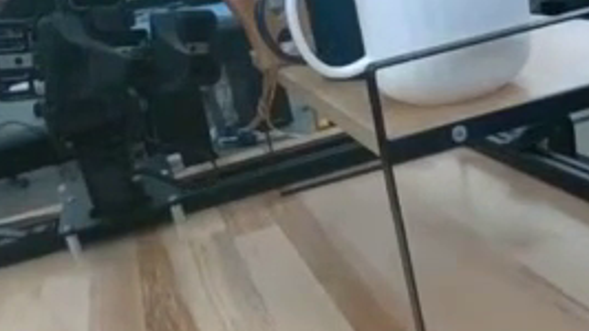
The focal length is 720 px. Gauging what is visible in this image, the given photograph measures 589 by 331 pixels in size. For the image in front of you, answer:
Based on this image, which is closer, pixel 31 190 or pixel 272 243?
pixel 272 243

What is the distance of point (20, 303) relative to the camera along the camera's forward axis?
24.13 inches

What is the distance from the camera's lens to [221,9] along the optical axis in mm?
635

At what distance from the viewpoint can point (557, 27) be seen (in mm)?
467

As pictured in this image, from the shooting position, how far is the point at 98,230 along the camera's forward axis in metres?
0.722

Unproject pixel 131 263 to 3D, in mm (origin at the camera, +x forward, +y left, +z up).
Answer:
(641, 146, -89)

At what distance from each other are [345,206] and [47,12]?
0.298m

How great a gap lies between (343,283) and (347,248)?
0.059 meters

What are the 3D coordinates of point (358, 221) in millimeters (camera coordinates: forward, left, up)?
(624, -56, -50)

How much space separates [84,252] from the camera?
69.9cm

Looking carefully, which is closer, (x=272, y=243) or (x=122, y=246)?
(x=272, y=243)

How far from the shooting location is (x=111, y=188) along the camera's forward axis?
72.8 centimetres

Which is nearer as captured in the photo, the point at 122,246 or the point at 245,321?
the point at 245,321

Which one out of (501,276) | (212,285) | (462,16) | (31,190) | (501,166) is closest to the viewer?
(462,16)

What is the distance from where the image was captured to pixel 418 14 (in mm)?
340

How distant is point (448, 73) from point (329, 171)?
1.436ft

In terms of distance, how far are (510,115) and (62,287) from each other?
0.438 metres

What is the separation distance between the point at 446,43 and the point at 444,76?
16 millimetres

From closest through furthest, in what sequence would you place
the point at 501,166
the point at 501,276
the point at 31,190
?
the point at 501,276 < the point at 501,166 < the point at 31,190

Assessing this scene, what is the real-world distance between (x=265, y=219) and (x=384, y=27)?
354mm

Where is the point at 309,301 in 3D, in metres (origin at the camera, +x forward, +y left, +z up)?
(0.503, -0.011, -0.097)

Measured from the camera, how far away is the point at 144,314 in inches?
21.33

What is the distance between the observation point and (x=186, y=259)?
0.626 meters
